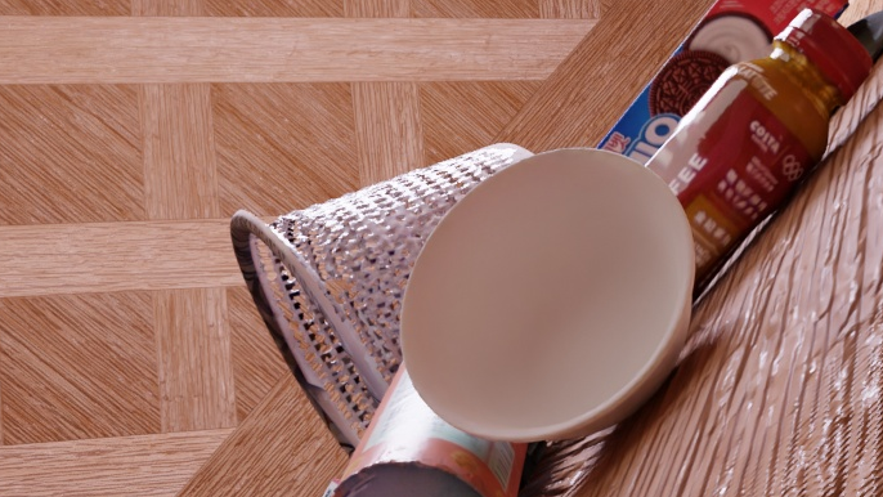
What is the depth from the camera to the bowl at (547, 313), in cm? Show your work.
Opposite edges: (402, 299), (692, 299)
Real size across the view ~ 11.2 cm
Size in pixels = 692 - 402 = 290 px
Focal length ~ 1180 px
Depth = focal length * real size / size in pixels = 1180 * 11.2 / 290 = 45.6 cm
